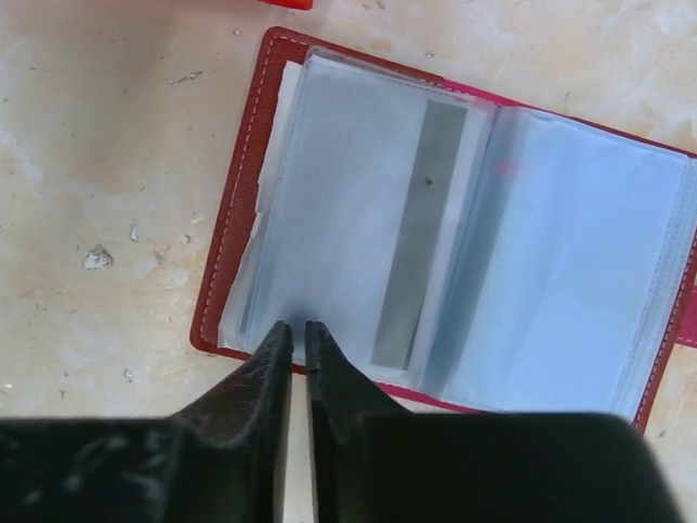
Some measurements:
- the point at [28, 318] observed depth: 14.5 cm.
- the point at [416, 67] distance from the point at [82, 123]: 10.8 cm.
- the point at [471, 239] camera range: 15.2 cm.
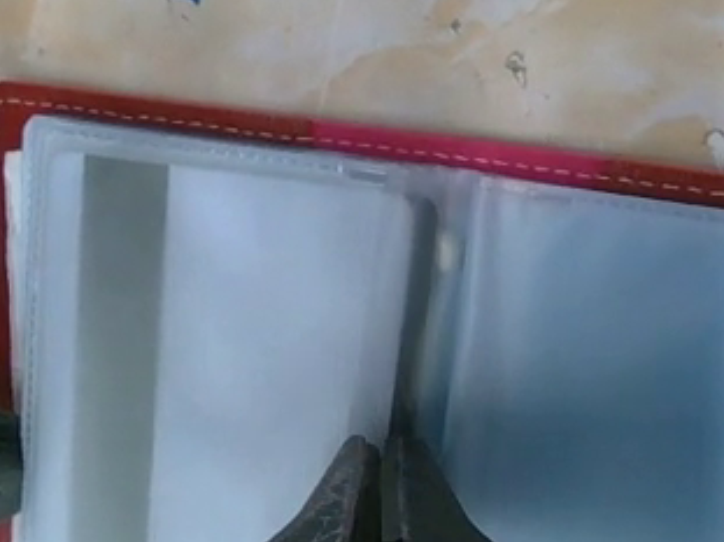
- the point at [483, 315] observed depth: 14.4 cm.
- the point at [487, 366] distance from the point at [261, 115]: 5.2 cm.
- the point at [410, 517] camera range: 10.6 cm.
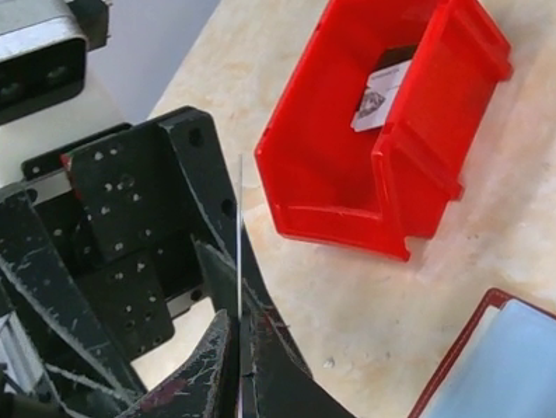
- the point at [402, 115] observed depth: 33.9 cm.
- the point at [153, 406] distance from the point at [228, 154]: 53.5 cm.
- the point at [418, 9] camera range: 42.0 cm.
